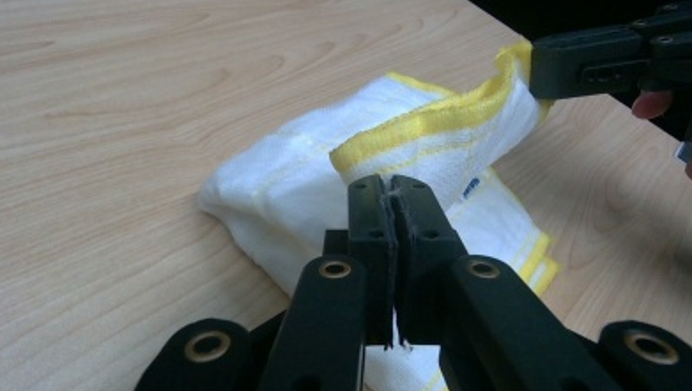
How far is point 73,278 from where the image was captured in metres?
0.144

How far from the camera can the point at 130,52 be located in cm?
23.0

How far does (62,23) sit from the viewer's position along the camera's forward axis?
23.0 centimetres

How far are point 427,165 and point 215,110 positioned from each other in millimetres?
143

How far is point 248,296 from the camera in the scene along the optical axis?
0.156 meters

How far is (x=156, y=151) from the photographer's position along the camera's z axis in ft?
0.623

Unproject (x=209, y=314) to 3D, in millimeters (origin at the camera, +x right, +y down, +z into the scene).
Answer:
(-53, 46, 148)

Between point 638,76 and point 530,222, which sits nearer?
point 638,76

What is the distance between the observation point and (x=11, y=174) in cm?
16.3

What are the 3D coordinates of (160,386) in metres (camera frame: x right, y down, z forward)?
(-0.025, 0.025, 0.051)

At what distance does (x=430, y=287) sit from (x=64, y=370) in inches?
4.92

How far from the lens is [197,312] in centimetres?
14.7

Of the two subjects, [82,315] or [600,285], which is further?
[600,285]

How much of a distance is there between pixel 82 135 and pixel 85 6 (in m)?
0.118

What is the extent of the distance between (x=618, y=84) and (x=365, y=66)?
16.8 cm

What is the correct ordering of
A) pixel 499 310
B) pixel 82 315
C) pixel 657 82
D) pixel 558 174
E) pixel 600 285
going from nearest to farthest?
pixel 499 310 < pixel 82 315 < pixel 657 82 < pixel 600 285 < pixel 558 174

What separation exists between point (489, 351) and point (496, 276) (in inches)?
0.66

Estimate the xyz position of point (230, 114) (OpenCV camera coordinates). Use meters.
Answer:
(-0.065, -0.046, 0.219)

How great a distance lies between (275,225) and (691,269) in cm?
26.6

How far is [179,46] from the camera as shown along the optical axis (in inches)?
9.66

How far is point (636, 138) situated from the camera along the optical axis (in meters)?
0.329

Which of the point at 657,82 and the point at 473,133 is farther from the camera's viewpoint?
the point at 657,82

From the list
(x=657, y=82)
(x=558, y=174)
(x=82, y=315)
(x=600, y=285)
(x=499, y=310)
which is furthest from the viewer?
(x=558, y=174)
